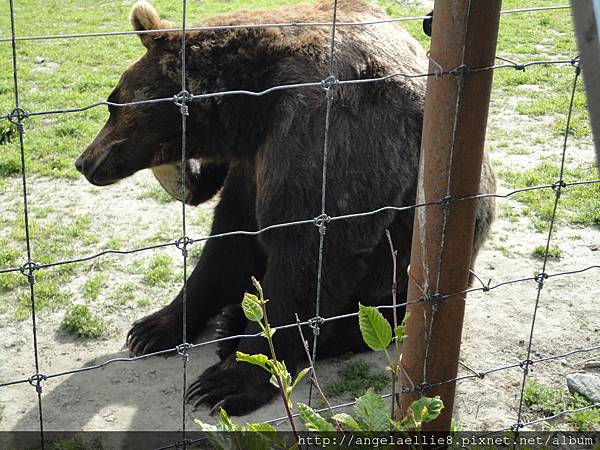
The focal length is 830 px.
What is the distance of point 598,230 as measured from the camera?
5.64 meters

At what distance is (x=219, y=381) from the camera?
152 inches

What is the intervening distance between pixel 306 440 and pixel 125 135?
1.76m

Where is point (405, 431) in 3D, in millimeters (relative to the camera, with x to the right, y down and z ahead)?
(301, 588, 2352)

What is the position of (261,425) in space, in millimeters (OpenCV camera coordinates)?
(-105, 549, 2260)

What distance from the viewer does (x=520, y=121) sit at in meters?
7.83

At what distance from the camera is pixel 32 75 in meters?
9.56

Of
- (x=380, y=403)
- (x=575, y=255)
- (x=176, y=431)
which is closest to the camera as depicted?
(x=380, y=403)

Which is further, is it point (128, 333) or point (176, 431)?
point (128, 333)

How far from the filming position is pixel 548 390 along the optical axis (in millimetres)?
3830

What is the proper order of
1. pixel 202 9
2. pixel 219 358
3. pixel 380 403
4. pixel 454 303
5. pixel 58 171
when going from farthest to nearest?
pixel 202 9 > pixel 58 171 > pixel 219 358 > pixel 454 303 > pixel 380 403

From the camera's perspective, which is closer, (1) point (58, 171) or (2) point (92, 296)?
(2) point (92, 296)

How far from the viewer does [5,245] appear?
5.28m

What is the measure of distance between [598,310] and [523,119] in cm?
365

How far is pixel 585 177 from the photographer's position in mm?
6434

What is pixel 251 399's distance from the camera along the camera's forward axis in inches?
148

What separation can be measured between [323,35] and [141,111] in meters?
0.93

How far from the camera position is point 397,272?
4.14m

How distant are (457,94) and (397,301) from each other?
1932 mm

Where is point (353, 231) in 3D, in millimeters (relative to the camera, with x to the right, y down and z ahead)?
(247, 30, 3816)

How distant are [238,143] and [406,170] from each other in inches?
31.9

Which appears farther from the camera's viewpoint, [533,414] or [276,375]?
[533,414]

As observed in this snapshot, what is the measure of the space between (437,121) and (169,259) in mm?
2875
